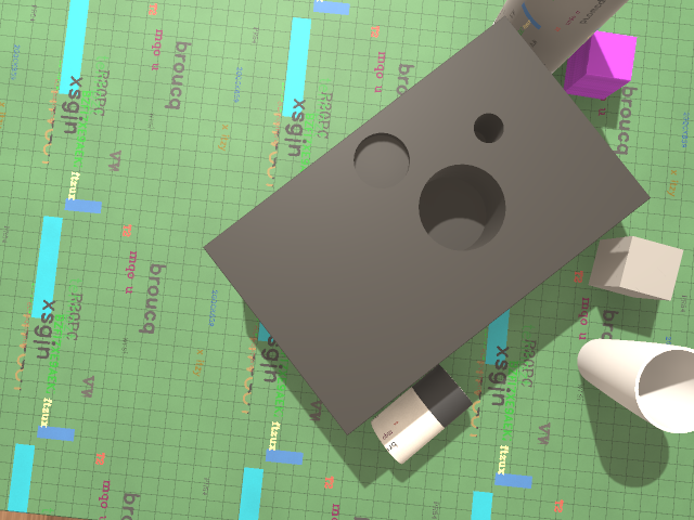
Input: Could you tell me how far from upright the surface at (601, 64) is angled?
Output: 90 degrees
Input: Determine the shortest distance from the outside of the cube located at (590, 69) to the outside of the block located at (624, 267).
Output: 10.3 cm
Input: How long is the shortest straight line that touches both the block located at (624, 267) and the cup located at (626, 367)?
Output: 3.0 cm
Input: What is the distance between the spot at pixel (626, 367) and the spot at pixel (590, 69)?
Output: 19.0 cm
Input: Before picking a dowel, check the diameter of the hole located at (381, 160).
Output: 3.1 cm
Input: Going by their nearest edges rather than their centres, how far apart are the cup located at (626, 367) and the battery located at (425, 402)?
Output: 8.1 cm
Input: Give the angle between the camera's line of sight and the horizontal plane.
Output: 88 degrees
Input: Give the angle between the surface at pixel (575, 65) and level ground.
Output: 90 degrees
